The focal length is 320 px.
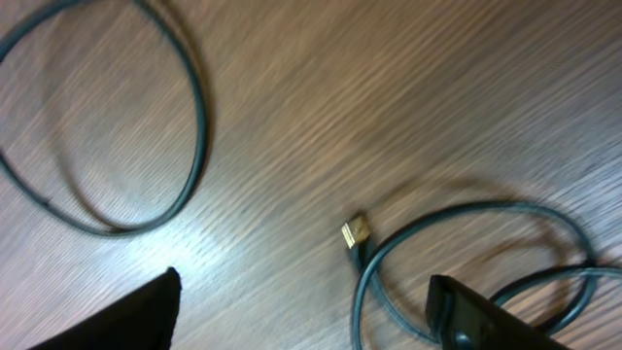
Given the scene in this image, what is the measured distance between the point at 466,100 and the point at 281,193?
10.6 centimetres

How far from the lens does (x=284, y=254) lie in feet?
0.60

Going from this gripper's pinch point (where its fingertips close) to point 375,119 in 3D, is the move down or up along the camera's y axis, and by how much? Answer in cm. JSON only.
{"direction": "up", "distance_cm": 6.3}

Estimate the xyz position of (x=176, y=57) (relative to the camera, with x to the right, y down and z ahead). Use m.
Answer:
(-0.073, -0.065, 0.175)

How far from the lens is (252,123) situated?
0.17 meters

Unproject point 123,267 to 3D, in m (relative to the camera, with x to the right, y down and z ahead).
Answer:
(-0.121, 0.062, 0.206)

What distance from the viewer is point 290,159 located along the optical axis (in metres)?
0.17

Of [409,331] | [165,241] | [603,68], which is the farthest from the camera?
[165,241]

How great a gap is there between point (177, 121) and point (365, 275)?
0.14 metres

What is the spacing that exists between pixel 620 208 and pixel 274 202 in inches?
6.67

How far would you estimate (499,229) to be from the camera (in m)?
0.16

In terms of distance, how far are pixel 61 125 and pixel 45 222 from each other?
6.9 cm

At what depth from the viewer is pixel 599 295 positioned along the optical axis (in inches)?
6.15

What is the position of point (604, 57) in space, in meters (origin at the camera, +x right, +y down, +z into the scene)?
(0.132, -0.051, 0.139)

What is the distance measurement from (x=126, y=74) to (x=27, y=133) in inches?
3.33

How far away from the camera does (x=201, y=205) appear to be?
0.616ft

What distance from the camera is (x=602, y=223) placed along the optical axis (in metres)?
0.15

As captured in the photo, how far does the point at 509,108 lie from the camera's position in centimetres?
14.9

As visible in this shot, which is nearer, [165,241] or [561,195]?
[561,195]

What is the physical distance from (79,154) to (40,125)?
3.2 cm

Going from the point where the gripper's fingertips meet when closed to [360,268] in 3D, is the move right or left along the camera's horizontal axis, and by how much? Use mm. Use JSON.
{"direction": "right", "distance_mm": 29}

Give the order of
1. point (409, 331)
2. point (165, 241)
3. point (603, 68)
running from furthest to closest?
1. point (165, 241)
2. point (409, 331)
3. point (603, 68)

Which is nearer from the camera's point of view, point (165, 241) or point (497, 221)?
point (497, 221)

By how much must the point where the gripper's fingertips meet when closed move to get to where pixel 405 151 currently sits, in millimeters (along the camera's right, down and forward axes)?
(50, -46, 66)

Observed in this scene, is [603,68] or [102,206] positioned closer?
[603,68]

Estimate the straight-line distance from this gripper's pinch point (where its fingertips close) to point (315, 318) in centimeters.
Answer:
10.5

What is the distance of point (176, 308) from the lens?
0.302ft
